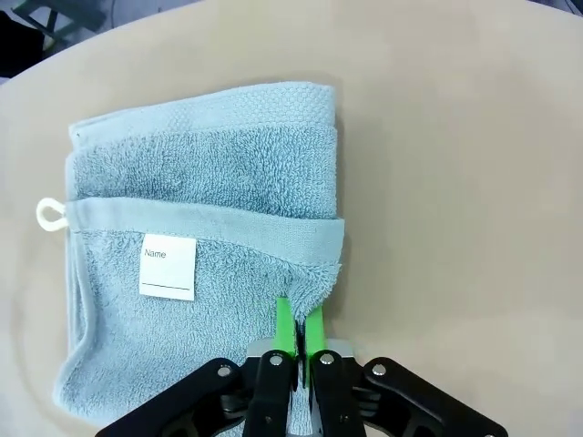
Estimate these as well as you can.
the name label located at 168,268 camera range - 15 centimeters
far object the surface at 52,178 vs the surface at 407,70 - the surface at 52,178
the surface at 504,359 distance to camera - 14 centimeters
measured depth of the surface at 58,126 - 19 centimeters
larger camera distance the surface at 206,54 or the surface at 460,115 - the surface at 206,54
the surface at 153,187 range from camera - 15 centimeters
